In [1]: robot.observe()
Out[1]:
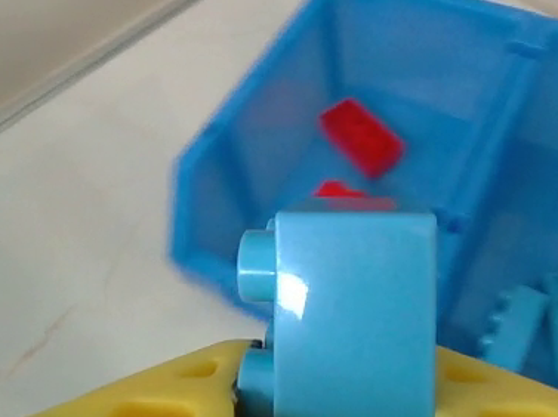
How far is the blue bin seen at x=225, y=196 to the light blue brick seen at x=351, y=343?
Approximately 31 centimetres.

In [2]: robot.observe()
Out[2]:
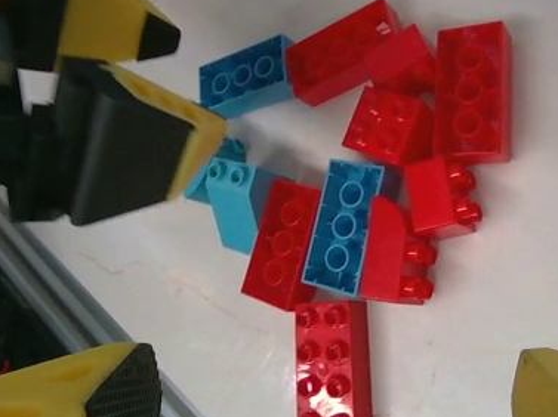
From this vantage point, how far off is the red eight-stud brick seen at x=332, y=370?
Approximately 28 centimetres.

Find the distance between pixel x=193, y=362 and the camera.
Approximately 35 centimetres.

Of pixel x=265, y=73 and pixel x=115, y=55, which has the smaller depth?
Pixel x=115, y=55.

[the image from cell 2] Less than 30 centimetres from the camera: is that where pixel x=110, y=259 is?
No.

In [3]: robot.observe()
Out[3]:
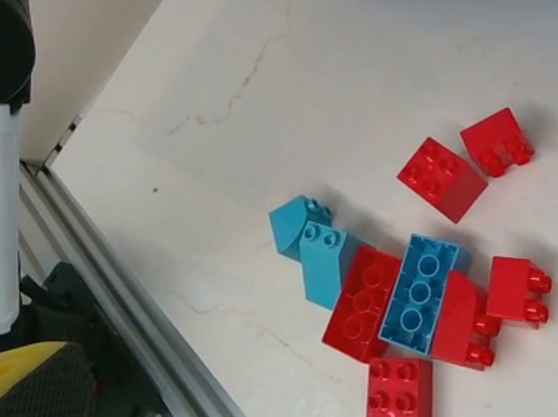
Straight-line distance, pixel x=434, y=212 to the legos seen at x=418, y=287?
Approximately 6 centimetres.

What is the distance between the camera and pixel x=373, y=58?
Approximately 43 centimetres.

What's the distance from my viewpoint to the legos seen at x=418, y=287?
Approximately 33 centimetres.

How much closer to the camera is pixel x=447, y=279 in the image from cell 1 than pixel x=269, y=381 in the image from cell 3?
12 centimetres.

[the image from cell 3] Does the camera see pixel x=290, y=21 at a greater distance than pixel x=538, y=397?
Yes.

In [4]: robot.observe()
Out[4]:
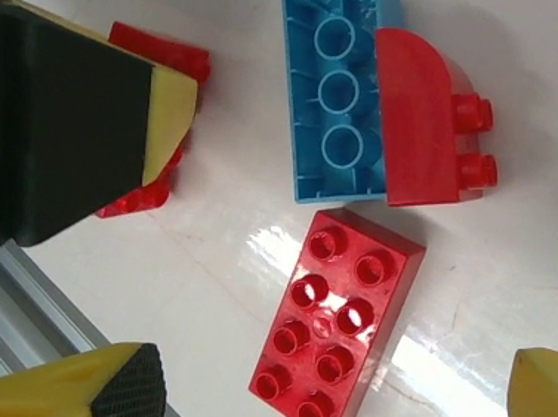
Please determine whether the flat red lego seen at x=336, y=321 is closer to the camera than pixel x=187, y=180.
Yes.

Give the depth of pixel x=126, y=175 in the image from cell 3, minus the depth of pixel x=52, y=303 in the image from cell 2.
13 centimetres.

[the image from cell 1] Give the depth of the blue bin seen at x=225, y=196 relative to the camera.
Approximately 38 centimetres.

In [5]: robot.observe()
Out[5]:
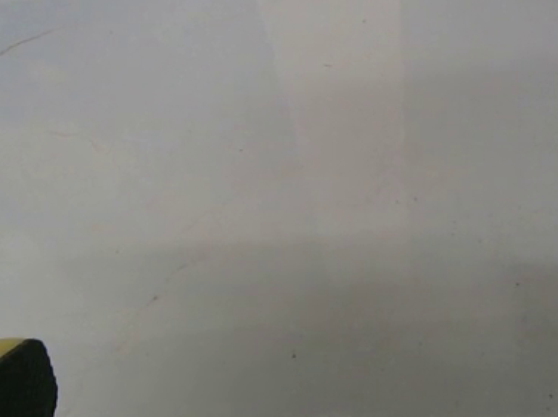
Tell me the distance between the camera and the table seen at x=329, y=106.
Approximately 21 centimetres.

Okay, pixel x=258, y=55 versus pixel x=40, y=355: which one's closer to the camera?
Pixel x=40, y=355.

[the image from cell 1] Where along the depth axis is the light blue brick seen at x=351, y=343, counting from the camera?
Approximately 7 centimetres.

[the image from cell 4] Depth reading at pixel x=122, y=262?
Approximately 24 centimetres.

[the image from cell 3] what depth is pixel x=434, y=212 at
Approximately 36 centimetres.

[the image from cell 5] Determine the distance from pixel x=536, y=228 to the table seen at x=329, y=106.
Approximately 8 centimetres.

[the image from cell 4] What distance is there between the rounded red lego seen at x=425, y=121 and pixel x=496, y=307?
Approximately 6 centimetres.

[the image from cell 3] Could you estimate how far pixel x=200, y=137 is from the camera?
Approximately 52 centimetres.

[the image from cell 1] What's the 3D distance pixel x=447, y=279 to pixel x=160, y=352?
Approximately 21 centimetres.

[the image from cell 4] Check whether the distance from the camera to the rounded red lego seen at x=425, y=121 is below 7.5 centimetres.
No.

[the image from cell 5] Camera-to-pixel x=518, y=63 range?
Approximately 20 centimetres.

